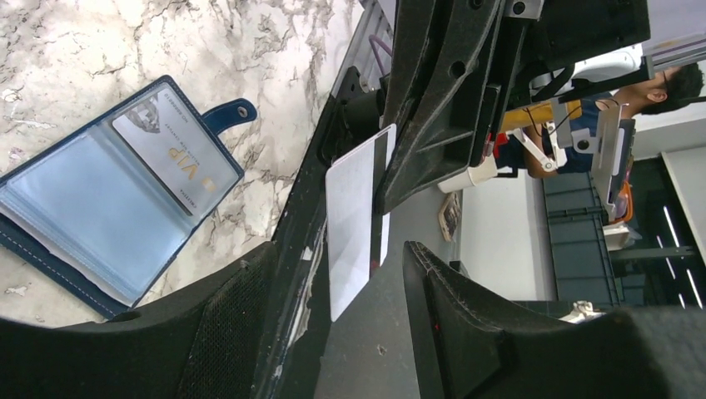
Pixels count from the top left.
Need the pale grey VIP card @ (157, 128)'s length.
91 millimeters

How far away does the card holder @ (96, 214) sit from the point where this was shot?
222 millimeters

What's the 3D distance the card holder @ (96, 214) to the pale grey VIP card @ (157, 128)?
75 millimeters

